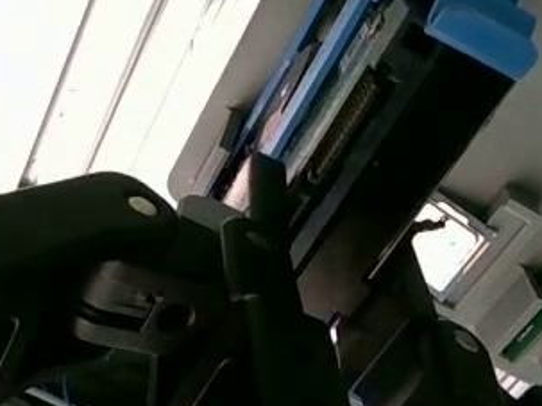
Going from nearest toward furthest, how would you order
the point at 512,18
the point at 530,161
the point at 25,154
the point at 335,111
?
the point at 512,18
the point at 335,111
the point at 530,161
the point at 25,154

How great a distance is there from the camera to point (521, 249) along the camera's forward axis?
28.5cm

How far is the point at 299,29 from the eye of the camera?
24.2cm

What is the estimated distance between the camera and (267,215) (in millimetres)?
126

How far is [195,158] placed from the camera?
0.285 meters

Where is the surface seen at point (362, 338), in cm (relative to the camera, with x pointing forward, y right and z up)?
(13.3, 1.7, -2.6)

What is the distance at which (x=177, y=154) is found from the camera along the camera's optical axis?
295 mm

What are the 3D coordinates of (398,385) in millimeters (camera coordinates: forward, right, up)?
(121, 22, -32)

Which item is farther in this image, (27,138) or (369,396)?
(27,138)

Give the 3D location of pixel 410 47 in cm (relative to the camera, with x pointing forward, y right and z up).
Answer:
(13.1, 2.5, 2.8)

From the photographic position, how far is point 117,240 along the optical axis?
10.1cm

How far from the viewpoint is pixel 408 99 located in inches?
4.92

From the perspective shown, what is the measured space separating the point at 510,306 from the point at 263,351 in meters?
0.230

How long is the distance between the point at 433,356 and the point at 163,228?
4.8 cm

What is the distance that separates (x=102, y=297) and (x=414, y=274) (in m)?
0.060

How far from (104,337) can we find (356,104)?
6.6 cm

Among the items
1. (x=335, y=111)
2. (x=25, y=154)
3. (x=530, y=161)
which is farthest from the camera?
(x=25, y=154)

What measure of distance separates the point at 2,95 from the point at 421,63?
8.33 inches

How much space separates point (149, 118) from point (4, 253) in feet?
0.675

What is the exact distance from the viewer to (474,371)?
0.363 feet

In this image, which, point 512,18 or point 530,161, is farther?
point 530,161

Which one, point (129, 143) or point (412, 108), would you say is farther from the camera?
point (129, 143)

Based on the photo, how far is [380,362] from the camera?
127mm
